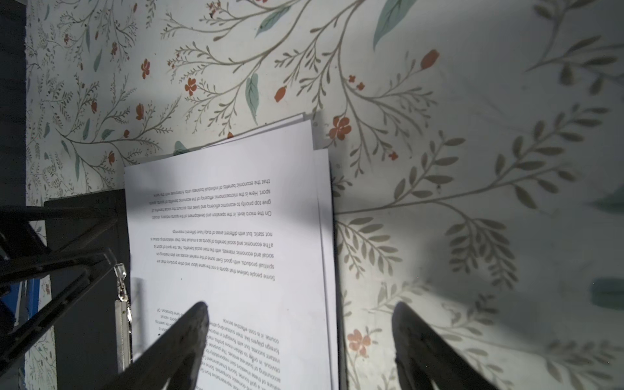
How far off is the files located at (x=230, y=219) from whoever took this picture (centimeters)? 16.5 cm.
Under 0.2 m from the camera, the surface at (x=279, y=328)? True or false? True.
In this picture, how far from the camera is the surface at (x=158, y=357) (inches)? Close to 2.6 in.
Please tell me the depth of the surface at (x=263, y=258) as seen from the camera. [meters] 0.149 m or so.
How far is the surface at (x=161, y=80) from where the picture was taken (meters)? 0.204 m from the camera.
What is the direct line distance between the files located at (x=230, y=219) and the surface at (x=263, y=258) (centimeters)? Roughly 3.9 cm.
